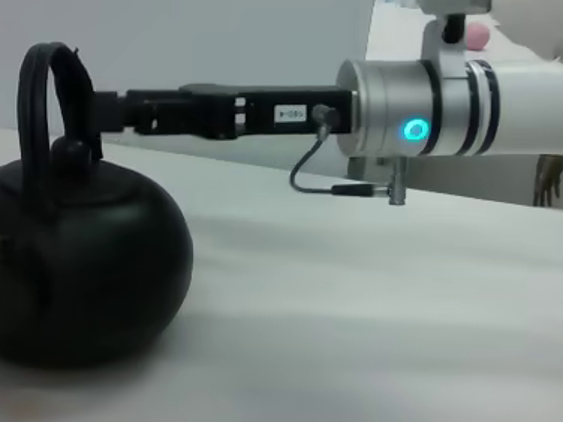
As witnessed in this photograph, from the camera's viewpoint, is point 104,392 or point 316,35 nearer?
point 104,392

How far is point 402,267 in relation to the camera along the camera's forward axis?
0.64 m

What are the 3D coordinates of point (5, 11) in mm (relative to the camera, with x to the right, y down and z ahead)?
(-248, -180, 809)

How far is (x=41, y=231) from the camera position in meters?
0.40

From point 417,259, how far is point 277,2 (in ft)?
0.89

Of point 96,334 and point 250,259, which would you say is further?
point 250,259

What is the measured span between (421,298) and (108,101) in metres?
0.24

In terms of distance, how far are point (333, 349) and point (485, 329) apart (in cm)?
10.6

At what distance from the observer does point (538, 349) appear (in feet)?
1.78

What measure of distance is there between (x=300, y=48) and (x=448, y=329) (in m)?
0.34

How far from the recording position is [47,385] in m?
0.44

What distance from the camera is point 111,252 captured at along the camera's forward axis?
41.4 cm

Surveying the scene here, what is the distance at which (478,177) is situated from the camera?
231.9 cm

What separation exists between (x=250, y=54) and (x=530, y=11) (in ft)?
6.12

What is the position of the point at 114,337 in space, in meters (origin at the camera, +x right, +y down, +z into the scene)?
(-0.079, 0.060, 0.430)

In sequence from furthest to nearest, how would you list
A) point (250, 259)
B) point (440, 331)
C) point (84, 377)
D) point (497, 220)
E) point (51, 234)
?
point (497, 220)
point (250, 259)
point (440, 331)
point (84, 377)
point (51, 234)

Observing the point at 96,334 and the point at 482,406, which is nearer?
the point at 96,334

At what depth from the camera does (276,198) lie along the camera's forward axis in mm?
745

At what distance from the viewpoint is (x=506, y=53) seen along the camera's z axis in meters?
1.94

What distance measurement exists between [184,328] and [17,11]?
42.6 cm

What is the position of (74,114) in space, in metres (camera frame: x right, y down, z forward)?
(-0.104, -0.049, 0.454)

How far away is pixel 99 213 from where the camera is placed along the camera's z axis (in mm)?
417

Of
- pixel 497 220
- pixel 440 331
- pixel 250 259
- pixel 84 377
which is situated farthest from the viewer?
pixel 497 220
